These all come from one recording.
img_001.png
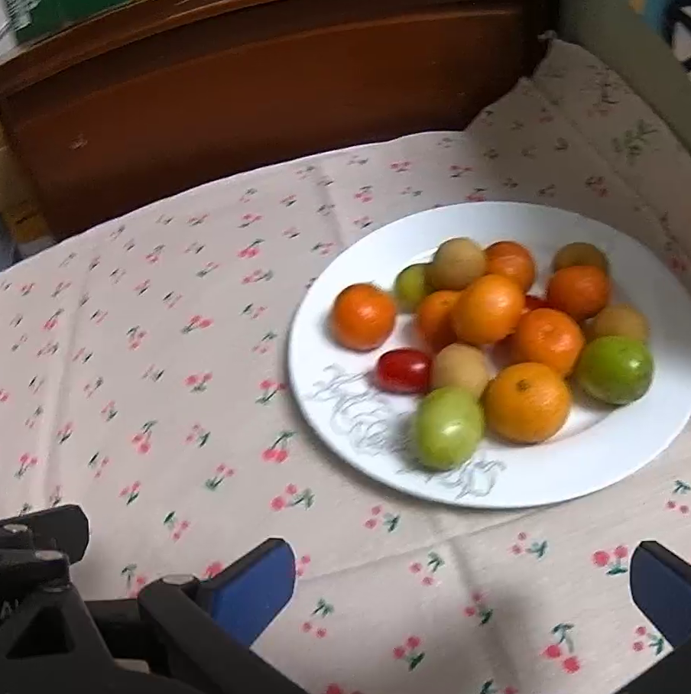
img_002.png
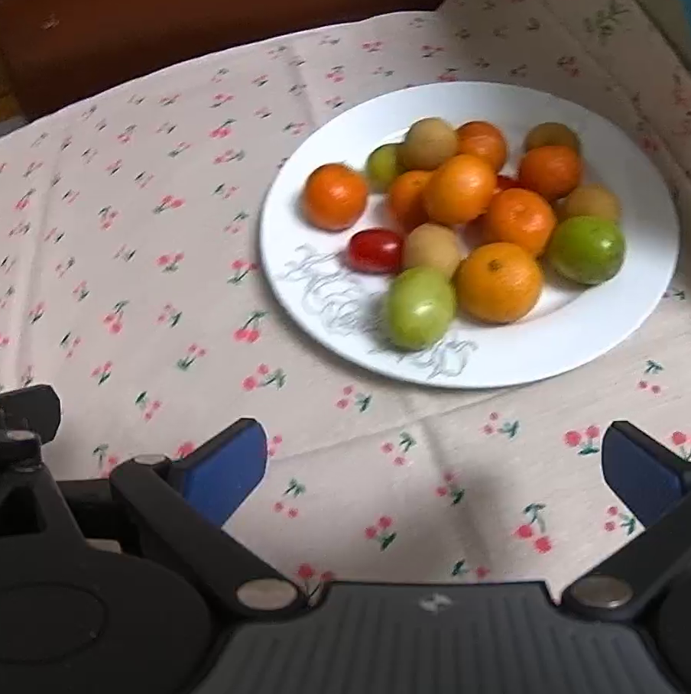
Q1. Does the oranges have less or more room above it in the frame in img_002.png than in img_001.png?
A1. Less

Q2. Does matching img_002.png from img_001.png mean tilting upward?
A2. No

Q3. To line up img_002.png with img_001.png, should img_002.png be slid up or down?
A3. Down

